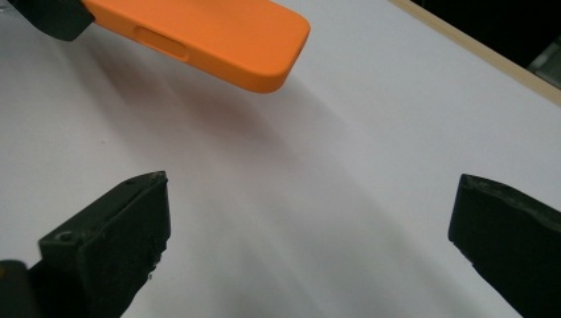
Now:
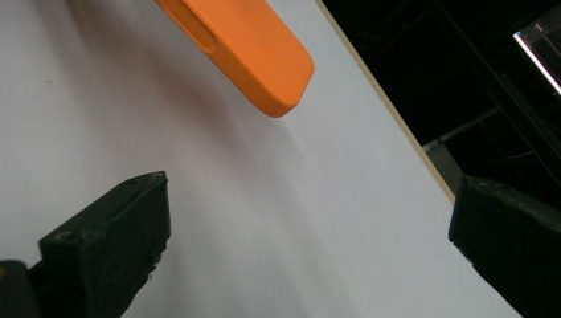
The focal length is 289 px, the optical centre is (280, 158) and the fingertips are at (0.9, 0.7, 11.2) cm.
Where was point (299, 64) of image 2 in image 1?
[286, 31]
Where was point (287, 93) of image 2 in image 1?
[272, 64]
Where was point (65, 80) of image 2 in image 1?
[114, 134]
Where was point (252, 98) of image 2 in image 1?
[241, 84]
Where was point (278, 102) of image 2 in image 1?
[264, 77]
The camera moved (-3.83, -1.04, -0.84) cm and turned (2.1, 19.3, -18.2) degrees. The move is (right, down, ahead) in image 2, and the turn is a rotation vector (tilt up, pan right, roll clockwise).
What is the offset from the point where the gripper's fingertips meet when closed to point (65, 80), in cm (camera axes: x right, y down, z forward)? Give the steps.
Match in image 1: (114, 134)
Lens distortion: small
Without the rotation = (114, 134) rotated by (-2.1, -19.3, 18.2) degrees = (-29, 54)
Disparity in x = -29 - 65 = -94 px
Pixels from centre = -29 - 280 = -309 px
Depth = (focal length * move right - pixels from centre * move ahead) / disparity = (289 * (-3.83) - (-309) * (-0.84)) / (-94) = (-1106.87 - 259.56) / (-94) = -1366.43 / (-94) = 14.5 cm
Right of the camera = (x - centre x) * depth / focal length = (65 - 280) * 14.5 / 289 = -10.8 cm
Down from the camera = (y - centre y) * depth / focal length = (80 - 158) * 14.5 / 289 = -3.9 cm
Offset = (right, down, depth) - fingertips = (-10.8, -3.9, 14.5) - (0.9, 0.7, 11.2) = (-11.7, -4.6, 3.3) cm
Between the fingers? no
